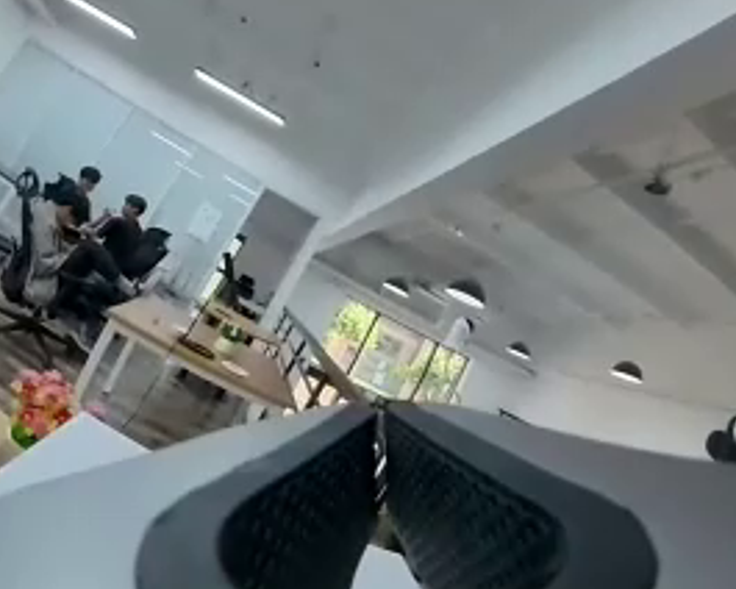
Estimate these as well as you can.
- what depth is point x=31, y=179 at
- 218.3 centimetres.
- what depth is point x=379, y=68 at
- 383.5 centimetres.
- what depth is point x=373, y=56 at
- 369.1 centimetres.
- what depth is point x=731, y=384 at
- 426.7 centimetres.
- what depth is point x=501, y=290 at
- 632.0 centimetres.
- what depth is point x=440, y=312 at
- 648.1 centimetres.
